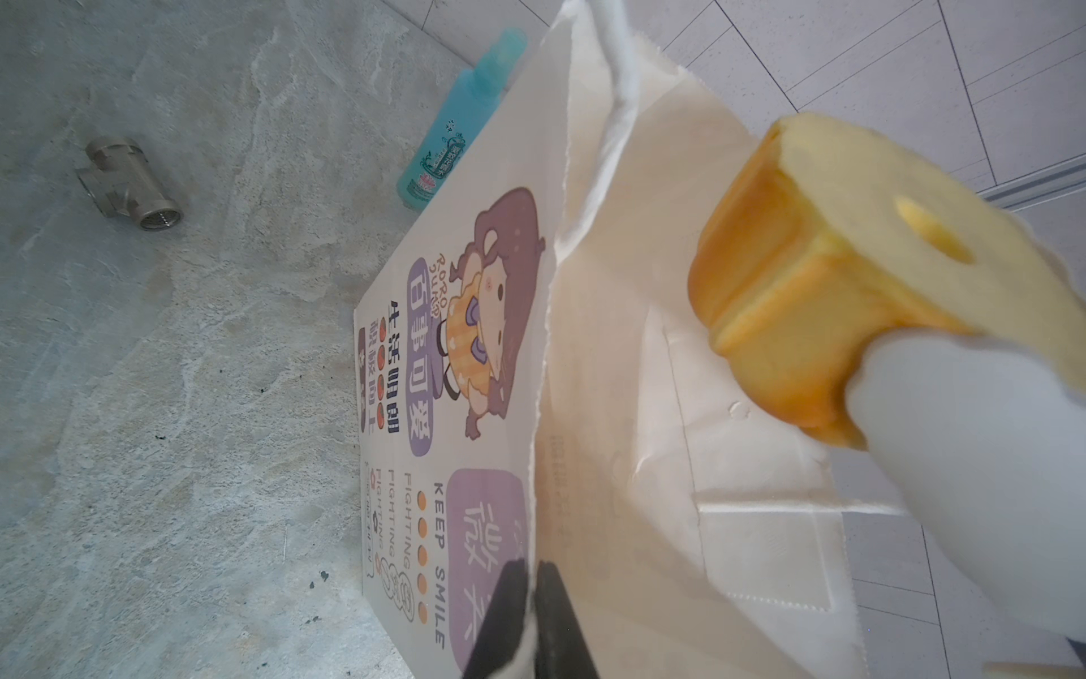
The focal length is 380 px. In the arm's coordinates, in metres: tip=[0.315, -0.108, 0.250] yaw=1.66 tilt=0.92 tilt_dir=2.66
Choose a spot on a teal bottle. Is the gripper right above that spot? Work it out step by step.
Teal bottle: at (459, 128)
Where the gripper would land: (474, 555)
Gap right in the image: about 0.036 m (measured parallel to the ground, though from here the point appears left of the landing spot)
Gap up in the image: about 0.254 m
Image right, in the arm's axes = (cos(yaw), sin(yaw)) = (cos(1.66), sin(1.66)) = (-0.089, 0.996)
Image up, in the arm's axes = (-sin(yaw), cos(yaw)) = (-0.996, -0.089)
Move = gap right * image right + gap up * image up = 0.036 * (-0.089, 0.996) + 0.254 * (-0.996, -0.089) = (-0.256, 0.013) m
Goal = tip + move = (0.315, -0.108) + (-0.256, 0.013) = (0.059, -0.095) m
Length of the move = sqrt((-0.256)^2 + 0.013^2) = 0.256 m
Lined up (within 0.02 m)? 0.256 >= 0.02, so no
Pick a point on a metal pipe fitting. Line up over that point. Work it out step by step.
Metal pipe fitting: at (126, 191)
Where the gripper would land: (474, 555)
Gap right in the image: about -0.143 m
Gap up in the image: about 0.182 m
Image right, in the arm's axes = (cos(yaw), sin(yaw)) = (cos(1.66), sin(1.66)) = (-0.089, 0.996)
Image up, in the arm's axes = (-sin(yaw), cos(yaw)) = (-0.996, -0.089)
Move = gap right * image right + gap up * image up = -0.143 * (-0.089, 0.996) + 0.182 * (-0.996, -0.089) = (-0.169, -0.159) m
Goal = tip + move = (0.315, -0.108) + (-0.169, -0.159) = (0.146, -0.267) m
Length of the move = sqrt((-0.169)^2 + (-0.159)^2) = 0.232 m
Lined up already (within 0.02 m)? 0.232 >= 0.02, so no
